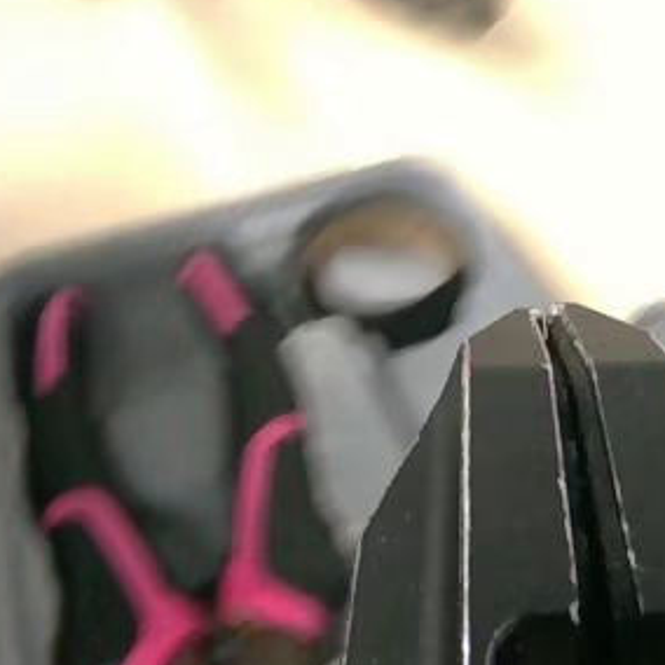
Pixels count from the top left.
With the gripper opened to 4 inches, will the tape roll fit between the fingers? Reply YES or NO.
YES

